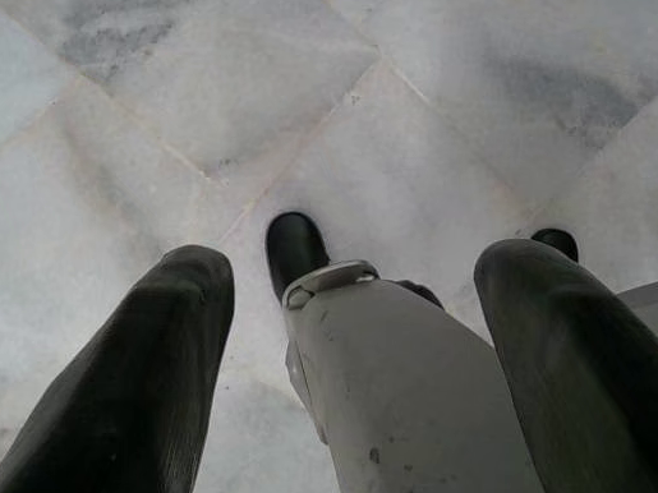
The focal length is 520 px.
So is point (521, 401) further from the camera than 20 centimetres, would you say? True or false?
false
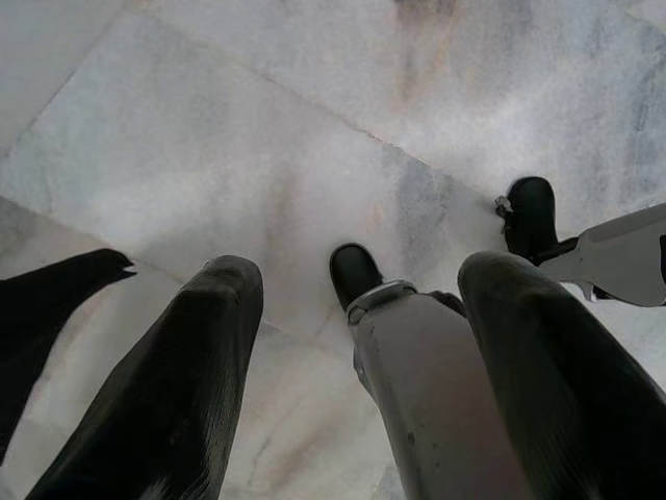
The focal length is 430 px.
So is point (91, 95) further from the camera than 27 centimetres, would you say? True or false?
true
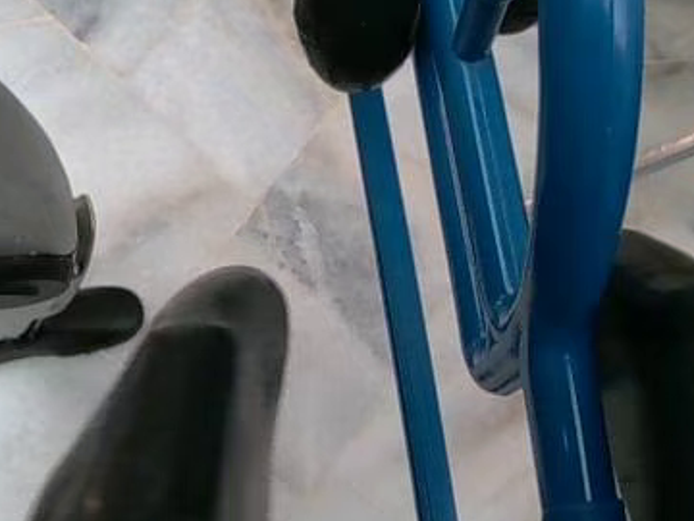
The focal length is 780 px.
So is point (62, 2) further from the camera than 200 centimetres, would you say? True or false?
false
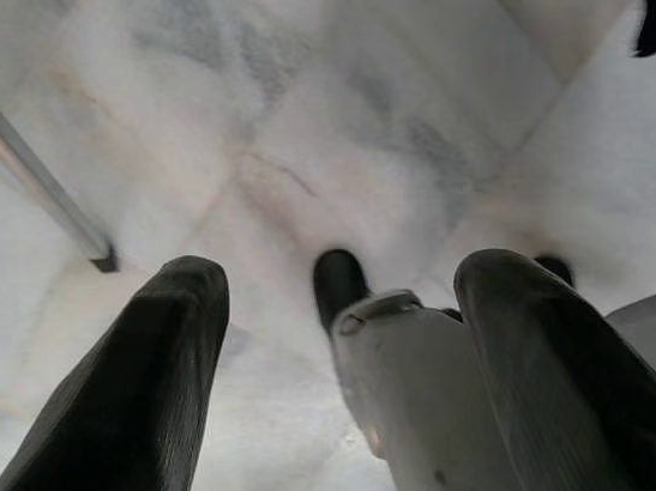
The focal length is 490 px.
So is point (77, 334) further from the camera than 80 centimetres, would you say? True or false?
false
